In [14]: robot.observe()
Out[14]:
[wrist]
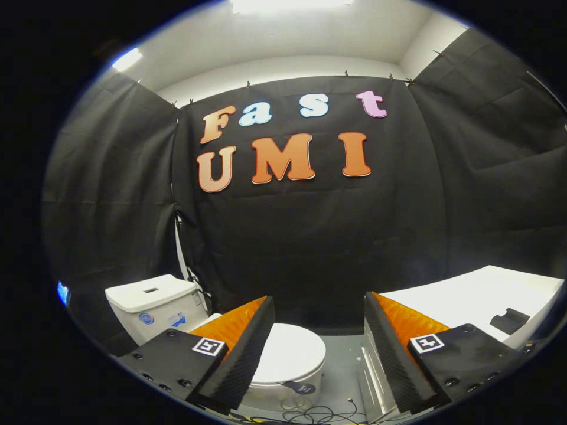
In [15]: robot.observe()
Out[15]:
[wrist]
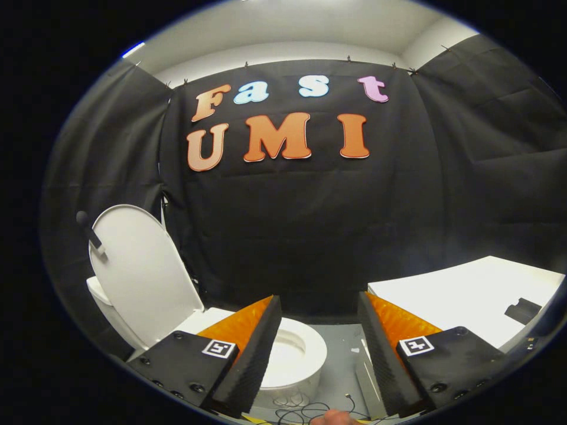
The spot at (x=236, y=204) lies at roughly 1.113 meters from the camera.
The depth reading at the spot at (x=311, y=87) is 0.997 meters.
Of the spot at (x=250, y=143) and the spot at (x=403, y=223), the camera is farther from the spot at (x=250, y=143).
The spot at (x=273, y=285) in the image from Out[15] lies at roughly 1.118 meters from the camera.
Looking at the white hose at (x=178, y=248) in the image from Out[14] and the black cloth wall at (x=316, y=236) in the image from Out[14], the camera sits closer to the black cloth wall.
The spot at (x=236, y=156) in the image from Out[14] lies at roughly 1.237 meters from the camera.
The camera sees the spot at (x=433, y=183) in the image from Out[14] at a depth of 0.893 meters.
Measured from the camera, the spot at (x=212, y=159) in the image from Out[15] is 1.142 meters away.
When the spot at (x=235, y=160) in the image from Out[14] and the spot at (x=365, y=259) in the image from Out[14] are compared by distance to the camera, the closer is the spot at (x=365, y=259) in the image from Out[14].
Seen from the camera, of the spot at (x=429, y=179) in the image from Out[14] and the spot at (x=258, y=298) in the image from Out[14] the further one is the spot at (x=258, y=298) in the image from Out[14].
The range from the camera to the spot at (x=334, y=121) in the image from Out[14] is 1.073 meters.
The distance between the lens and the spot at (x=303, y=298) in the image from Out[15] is 1.083 meters.
